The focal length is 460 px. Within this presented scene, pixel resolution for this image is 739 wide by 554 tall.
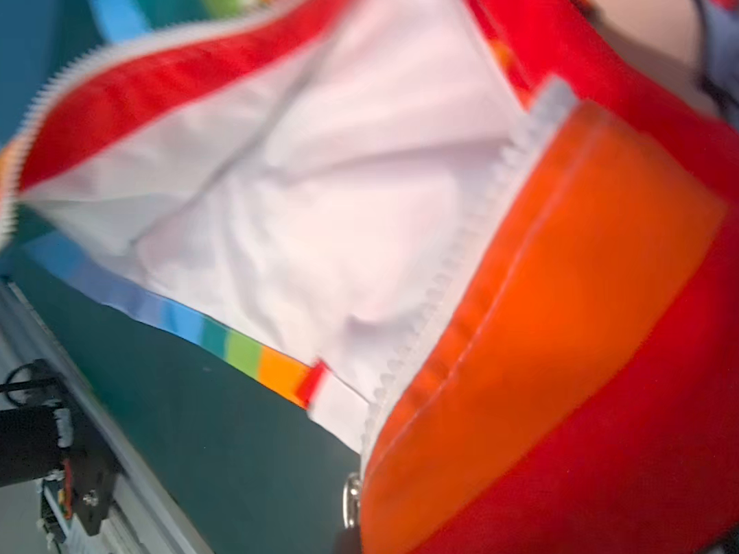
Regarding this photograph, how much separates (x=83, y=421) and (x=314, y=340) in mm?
312

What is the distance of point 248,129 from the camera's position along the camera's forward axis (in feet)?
0.80

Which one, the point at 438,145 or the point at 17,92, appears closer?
the point at 438,145

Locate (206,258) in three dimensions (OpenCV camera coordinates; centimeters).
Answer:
(-10.6, -1.1, 29.9)

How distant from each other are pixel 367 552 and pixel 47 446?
45.2 cm

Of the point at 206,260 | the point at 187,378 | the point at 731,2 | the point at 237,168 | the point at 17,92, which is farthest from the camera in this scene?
the point at 17,92

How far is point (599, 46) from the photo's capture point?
5.88 inches

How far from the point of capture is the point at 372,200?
8.33 inches

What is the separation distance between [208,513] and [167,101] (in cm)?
25.1

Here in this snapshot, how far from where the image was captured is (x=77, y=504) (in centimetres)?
40.9

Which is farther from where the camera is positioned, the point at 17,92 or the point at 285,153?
the point at 17,92

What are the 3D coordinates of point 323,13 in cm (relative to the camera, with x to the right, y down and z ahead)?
(-2.1, -11.2, 21.1)

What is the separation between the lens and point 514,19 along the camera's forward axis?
0.543 feet

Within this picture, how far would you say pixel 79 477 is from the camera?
1.340 feet

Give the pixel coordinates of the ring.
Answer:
(350, 497)

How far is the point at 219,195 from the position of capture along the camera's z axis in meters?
0.28

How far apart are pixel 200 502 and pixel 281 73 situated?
271mm

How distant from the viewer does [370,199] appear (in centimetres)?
21.2
